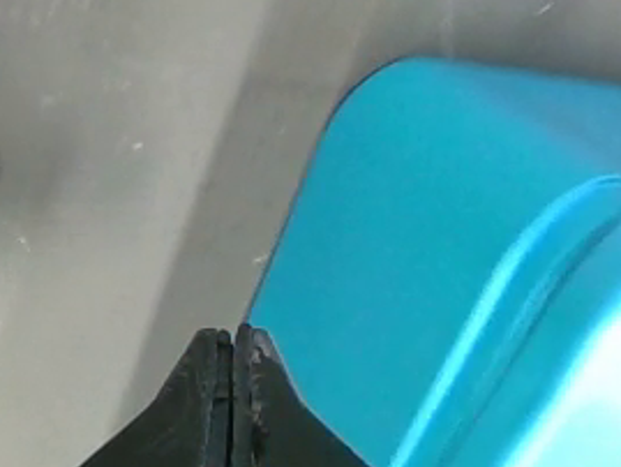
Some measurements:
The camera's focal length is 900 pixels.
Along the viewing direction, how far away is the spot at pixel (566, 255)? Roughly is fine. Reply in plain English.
The spot at pixel (566, 255) has a depth from the camera of 161 millimetres.
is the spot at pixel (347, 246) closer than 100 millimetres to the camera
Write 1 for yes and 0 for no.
0
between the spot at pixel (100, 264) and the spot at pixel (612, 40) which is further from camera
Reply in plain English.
Comparing the spot at pixel (100, 264) with the spot at pixel (612, 40), the object at greater depth is the spot at pixel (612, 40).
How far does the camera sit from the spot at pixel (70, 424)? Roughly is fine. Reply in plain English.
The spot at pixel (70, 424) has a depth from the camera of 194 millimetres.
